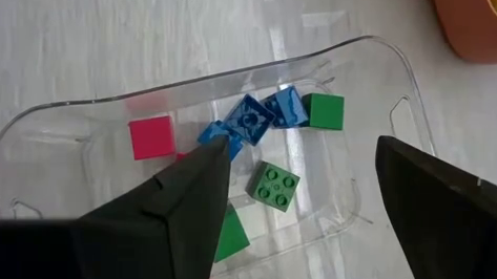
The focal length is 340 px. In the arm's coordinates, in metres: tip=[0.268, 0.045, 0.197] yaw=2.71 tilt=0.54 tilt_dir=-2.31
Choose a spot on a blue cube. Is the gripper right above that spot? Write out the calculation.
Blue cube: at (219, 125)
Where the gripper would land: (240, 152)
Offset right in the picture ~ -0.021 m
Offset up in the picture ~ 0.023 m
Picture right, in the arm's axes = (cos(yaw), sin(yaw)) = (cos(2.71), sin(2.71)) = (-0.908, 0.418)
Picture up, in the arm's axes = (-sin(yaw), cos(yaw)) = (-0.418, -0.908)
Move = offset right * picture right + offset up * picture up = -0.021 * (-0.908, 0.418) + 0.023 * (-0.418, -0.908) = (0.009, -0.030) m
Target = tip + move = (0.268, 0.045) + (0.009, -0.030) = (0.277, 0.015) m
Distance to move = sqrt(0.009**2 + (-0.030)**2) = 0.031 m
Lined up (within 0.02 m)? 0.031 >= 0.02, so no
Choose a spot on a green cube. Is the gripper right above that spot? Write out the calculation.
Green cube: at (272, 186)
Where the gripper would land: (240, 152)
Offset right in the picture ~ 0.026 m
Offset up in the picture ~ -0.028 m
Picture right, in the arm's axes = (cos(yaw), sin(yaw)) = (cos(2.71), sin(2.71)) = (-0.908, 0.418)
Picture up, in the arm's axes = (-sin(yaw), cos(yaw)) = (-0.418, -0.908)
Move = offset right * picture right + offset up * picture up = 0.026 * (-0.908, 0.418) + (-0.028) * (-0.418, -0.908) = (-0.012, 0.036) m
Target = tip + move = (0.268, 0.045) + (-0.012, 0.036) = (0.256, 0.081) m
Distance to move = sqrt((-0.012)**2 + 0.036**2) = 0.038 m
Lined up (within 0.02 m)? 0.038 >= 0.02, so no
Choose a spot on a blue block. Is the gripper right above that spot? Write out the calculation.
Blue block: at (249, 119)
Where the gripper would land: (240, 152)
Offset right in the picture ~ 0.005 m
Offset up in the picture ~ 0.029 m
Picture right, in the arm's axes = (cos(yaw), sin(yaw)) = (cos(2.71), sin(2.71)) = (-0.908, 0.418)
Picture up, in the arm's axes = (-sin(yaw), cos(yaw)) = (-0.418, -0.908)
Move = offset right * picture right + offset up * picture up = 0.005 * (-0.908, 0.418) + 0.029 * (-0.418, -0.908) = (-0.017, -0.024) m
Target = tip + move = (0.268, 0.045) + (-0.017, -0.024) = (0.251, 0.021) m
Distance to move = sqrt((-0.017)**2 + (-0.024)**2) = 0.029 m
Lined up (within 0.02 m)? 0.029 >= 0.02, so no
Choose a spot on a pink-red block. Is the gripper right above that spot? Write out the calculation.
Pink-red block: at (153, 143)
Where the gripper would land: (240, 152)
Offset right in the picture ~ -0.070 m
Offset up in the picture ~ 0.008 m
Picture right, in the arm's axes = (cos(yaw), sin(yaw)) = (cos(2.71), sin(2.71)) = (-0.908, 0.418)
Picture up, in the arm's axes = (-sin(yaw), cos(yaw)) = (-0.418, -0.908)
Move = offset right * picture right + offset up * picture up = -0.070 * (-0.908, 0.418) + 0.008 * (-0.418, -0.908) = (0.060, -0.037) m
Target = tip + move = (0.268, 0.045) + (0.060, -0.037) = (0.328, 0.008) m
Distance to move = sqrt(0.060**2 + (-0.037)**2) = 0.070 m
Lined up (within 0.02 m)? 0.070 >= 0.02, so no
